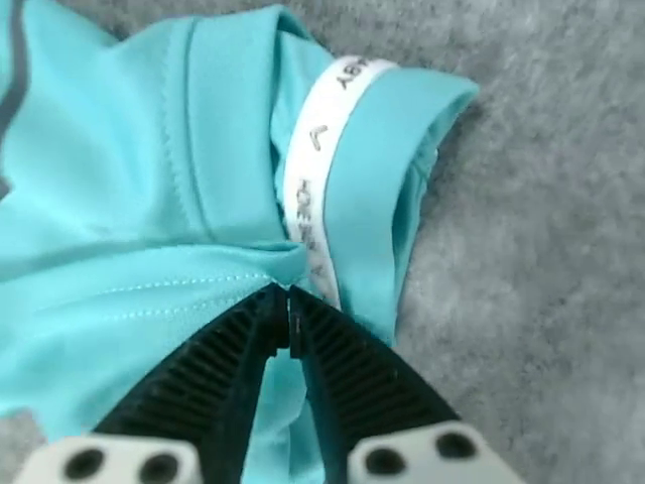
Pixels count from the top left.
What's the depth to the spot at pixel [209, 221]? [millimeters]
134 millimeters.
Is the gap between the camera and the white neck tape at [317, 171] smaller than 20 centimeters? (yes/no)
yes
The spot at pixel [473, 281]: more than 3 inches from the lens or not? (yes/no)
yes
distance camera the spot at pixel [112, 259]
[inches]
Roughly 5.4 inches.
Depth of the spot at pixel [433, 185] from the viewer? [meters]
Maybe 0.141 meters.
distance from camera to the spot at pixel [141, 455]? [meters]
I'd say 0.073 meters.
